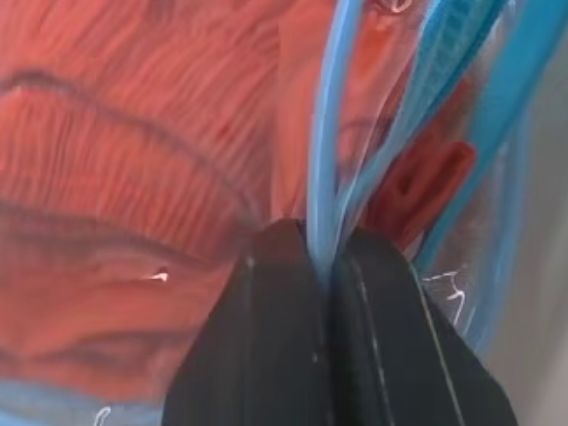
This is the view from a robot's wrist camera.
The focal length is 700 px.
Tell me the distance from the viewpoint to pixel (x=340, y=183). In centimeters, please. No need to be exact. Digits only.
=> 8
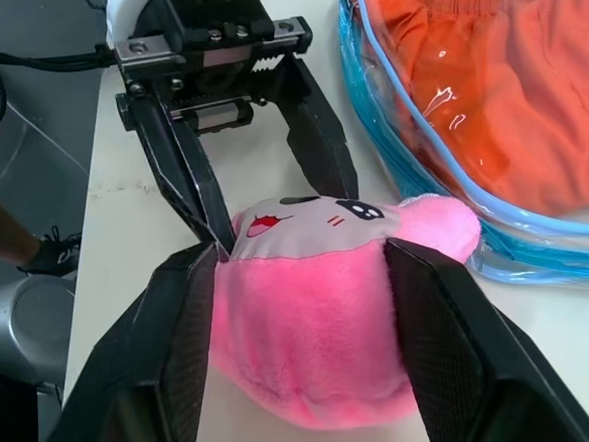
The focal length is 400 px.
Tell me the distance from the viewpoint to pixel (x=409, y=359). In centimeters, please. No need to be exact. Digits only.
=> 9
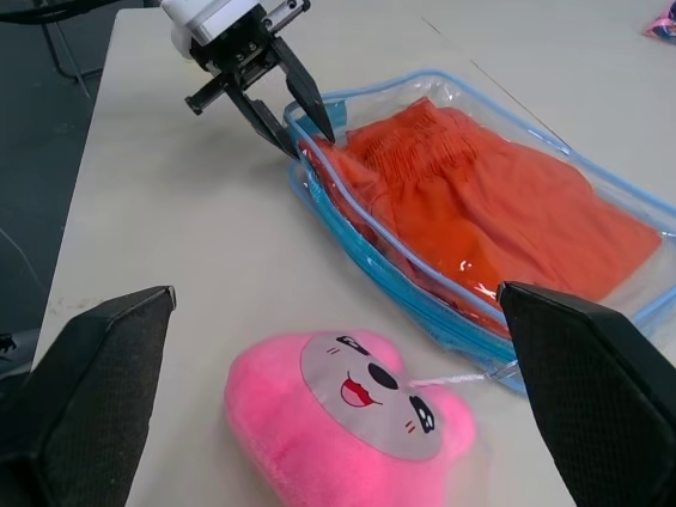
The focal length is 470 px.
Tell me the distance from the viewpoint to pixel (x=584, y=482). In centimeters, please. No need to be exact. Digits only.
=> 7
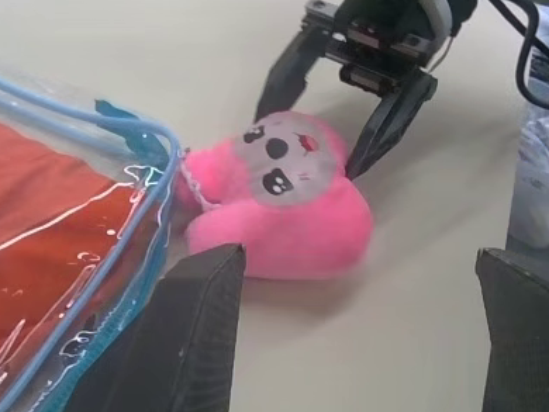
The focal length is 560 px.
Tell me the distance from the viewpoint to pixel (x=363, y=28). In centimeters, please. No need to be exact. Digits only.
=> 30
